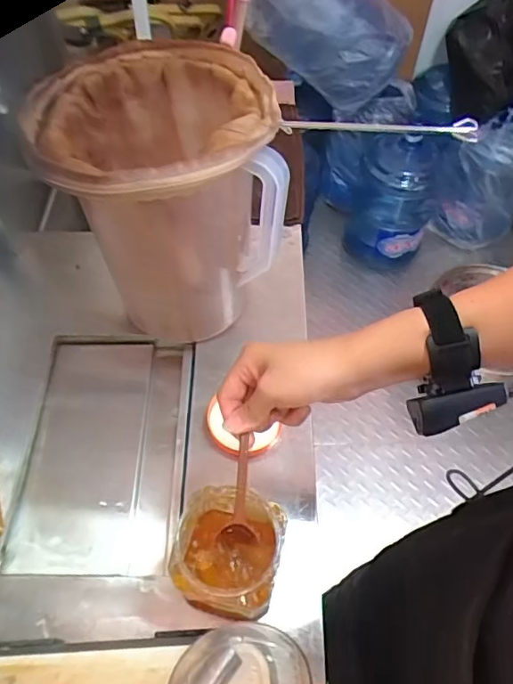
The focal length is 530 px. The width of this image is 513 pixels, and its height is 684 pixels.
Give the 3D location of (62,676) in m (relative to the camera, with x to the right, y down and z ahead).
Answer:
(-0.166, 0.287, 0.452)

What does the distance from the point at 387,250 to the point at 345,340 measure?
1.331 m

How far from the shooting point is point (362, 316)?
1627 millimetres

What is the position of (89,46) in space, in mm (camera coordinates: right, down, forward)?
(-317, -560, 1001)

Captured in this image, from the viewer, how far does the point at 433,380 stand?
39.3 centimetres

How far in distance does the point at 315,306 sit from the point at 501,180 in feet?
2.146

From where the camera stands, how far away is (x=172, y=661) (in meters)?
0.459

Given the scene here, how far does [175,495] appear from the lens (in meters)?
0.572

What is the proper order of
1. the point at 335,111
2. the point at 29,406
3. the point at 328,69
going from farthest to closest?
the point at 335,111, the point at 328,69, the point at 29,406

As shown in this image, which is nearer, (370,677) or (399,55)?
(370,677)

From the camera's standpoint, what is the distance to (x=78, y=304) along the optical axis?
768 millimetres

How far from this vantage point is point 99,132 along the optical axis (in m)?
0.523

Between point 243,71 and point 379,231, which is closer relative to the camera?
point 243,71

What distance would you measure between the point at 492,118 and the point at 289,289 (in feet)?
3.597

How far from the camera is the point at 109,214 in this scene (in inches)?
19.63

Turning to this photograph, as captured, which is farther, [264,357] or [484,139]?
[484,139]

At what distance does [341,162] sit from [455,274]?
48.7cm

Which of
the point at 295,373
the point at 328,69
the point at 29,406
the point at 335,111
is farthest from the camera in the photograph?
the point at 335,111

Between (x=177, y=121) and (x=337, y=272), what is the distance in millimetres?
1221

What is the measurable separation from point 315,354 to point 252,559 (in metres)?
0.163

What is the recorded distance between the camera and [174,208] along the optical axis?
0.472m

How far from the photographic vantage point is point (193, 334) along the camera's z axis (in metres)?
0.650

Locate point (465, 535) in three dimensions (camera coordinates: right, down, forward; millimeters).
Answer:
(166, 154, 418)
